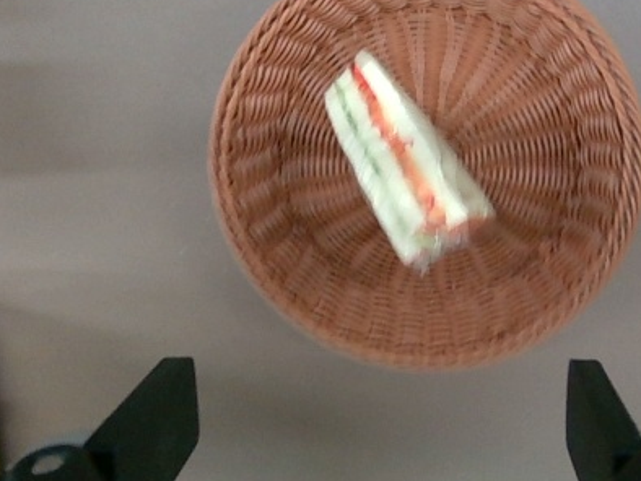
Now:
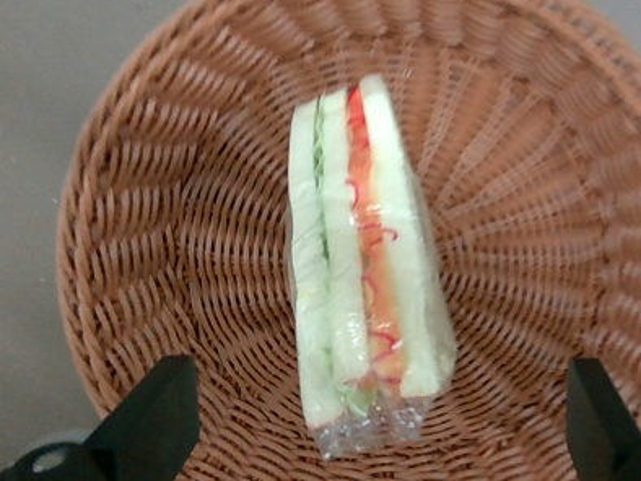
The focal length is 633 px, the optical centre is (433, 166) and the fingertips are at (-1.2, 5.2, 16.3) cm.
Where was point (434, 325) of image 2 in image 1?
[457, 184]
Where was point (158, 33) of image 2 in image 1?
[224, 87]
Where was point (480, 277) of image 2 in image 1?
[488, 147]
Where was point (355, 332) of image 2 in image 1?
[409, 204]
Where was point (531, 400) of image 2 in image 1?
[561, 215]
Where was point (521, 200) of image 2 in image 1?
[492, 87]
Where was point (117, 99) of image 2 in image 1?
[219, 138]
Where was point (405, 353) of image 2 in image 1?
[442, 204]
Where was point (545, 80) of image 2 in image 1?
[472, 1]
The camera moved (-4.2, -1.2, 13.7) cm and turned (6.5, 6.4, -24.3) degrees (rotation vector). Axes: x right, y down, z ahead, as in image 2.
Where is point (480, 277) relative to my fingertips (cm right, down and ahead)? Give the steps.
Match in image 1: (488, 147)
Lens distortion: small
Corrected for the turn = (488, 147) rotated by (-6.5, -6.4, 24.3) degrees = (407, 226)
Shift in x = 407 - 480 = -73 px
Pixels from centre = 407 - 433 = -26 px
Depth = (focal length * move right - pixels from centre * move ahead) / shift = (633 * (-4.2) - (-26) * 13.7) / (-73) = (-2658.6 - (-356.2)) / (-73) = -2302.4 / (-73) = 31.5 cm
Right of the camera = (x - centre x) * depth / focal length = (480 - 433) * 31.5 / 633 = 2.3 cm
Down from the camera = (y - centre y) * depth / focal length = (277 - 166) * 31.5 / 633 = 5.5 cm
Offset = (right, down, depth) - fingertips = (2.3, 5.5, 31.5) - (-1.2, 5.2, 16.3) = (3.5, 0.3, 15.2) cm
If I closed now, would that point be between the fingertips? no
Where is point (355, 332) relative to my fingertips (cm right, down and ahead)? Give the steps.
Match in image 1: (409, 204)
Lens distortion: small
Corrected for the turn = (409, 204) rotated by (-6.5, -6.4, 24.3) degrees = (310, 247)
Shift in y = 247 - 332 = -85 px
Pixels from centre = 247 - 166 = 81 px
Depth = (focal length * move down - pixels from centre * move ahead) / shift = (633 * (-1.2) - 81 * 13.7) / (-85) = (-759.6 - 1109.7) / (-85) = -1869.3 / (-85) = 22.0 cm
Right of the camera = (x - centre x) * depth / focal length = (355 - 433) * 22.0 / 633 = -2.7 cm
Down from the camera = (y - centre y) * depth / focal length = (332 - 166) * 22.0 / 633 = 5.8 cm
Offset = (right, down, depth) - fingertips = (-2.7, 5.8, 22.0) - (-1.2, 5.2, 16.3) = (-1.5, 0.6, 5.7) cm
If I closed now, would that point be between the fingertips? no
